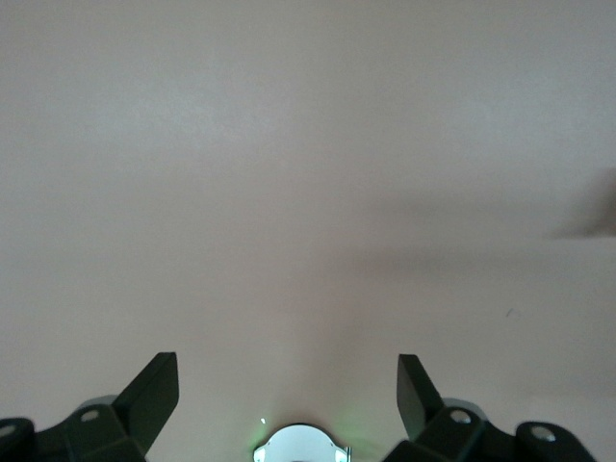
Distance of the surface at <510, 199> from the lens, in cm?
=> Approximately 63.9 centimeters
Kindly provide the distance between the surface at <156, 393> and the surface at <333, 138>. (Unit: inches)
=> Approximately 21.1 inches
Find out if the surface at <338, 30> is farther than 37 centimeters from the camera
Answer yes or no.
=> Yes
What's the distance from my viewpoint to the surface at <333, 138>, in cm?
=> Approximately 61.4 centimeters
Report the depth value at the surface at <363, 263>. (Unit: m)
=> Approximately 0.663 meters
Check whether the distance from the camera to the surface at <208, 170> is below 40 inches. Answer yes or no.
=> Yes
